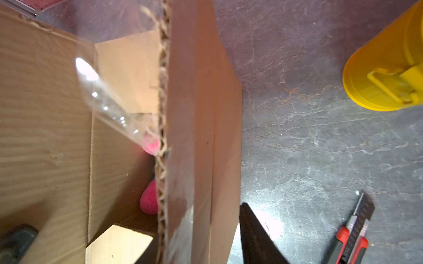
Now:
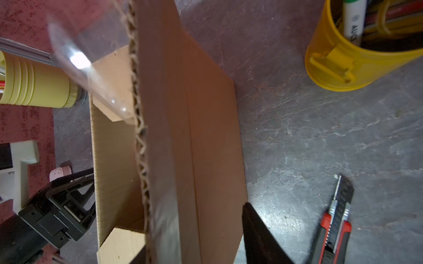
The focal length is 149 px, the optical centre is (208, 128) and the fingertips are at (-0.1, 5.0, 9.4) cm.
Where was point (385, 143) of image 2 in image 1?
[410, 166]
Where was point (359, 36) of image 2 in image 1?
out of view
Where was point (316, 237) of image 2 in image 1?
[331, 249]
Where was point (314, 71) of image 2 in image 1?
[357, 86]
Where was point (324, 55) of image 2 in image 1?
[396, 72]
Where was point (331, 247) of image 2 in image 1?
[344, 260]
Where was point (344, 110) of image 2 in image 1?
[375, 129]
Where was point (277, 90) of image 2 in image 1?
[309, 98]
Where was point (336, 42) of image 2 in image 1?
[419, 61]
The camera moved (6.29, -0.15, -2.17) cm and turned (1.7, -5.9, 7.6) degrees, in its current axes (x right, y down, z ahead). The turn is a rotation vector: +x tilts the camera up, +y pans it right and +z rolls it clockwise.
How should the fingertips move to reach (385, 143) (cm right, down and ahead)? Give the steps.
Match in image 1: (410, 166)
Lens distortion: small
Corrected for the turn = (410, 166) rotated by (-1.7, 5.9, -7.6) degrees = (467, 145)
Disparity in x = 467 - 385 = 82 px
Pixels from centre = 467 - 208 = 259 px
Depth = (focal length * move right - pixels from centre * move ahead) / disparity = (149 * 6.29 - 259 * (-2.17)) / 82 = (937.21 - (-562.03)) / 82 = 1499.24 / 82 = 18.3 cm
Right of the camera ≈ 21.8 cm
Down from the camera ≈ 1.7 cm
From the fingertips = (right, down, depth) - fingertips = (21.8, 1.7, 18.3) - (-0.1, 5.0, 9.4) = (21.9, -3.3, 8.9) cm
Between the fingers? no
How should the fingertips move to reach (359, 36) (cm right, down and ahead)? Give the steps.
Match in image 1: out of view, so can't triangulate
Estimated depth ≈ 13.9 cm
Right of the camera ≈ 14.1 cm
Down from the camera ≈ -8.0 cm
From the fingertips = (right, down, depth) - fingertips = (14.1, -8.0, 13.9) - (-0.1, 5.0, 9.4) = (14.2, -13.0, 4.5) cm
Between the fingers? no
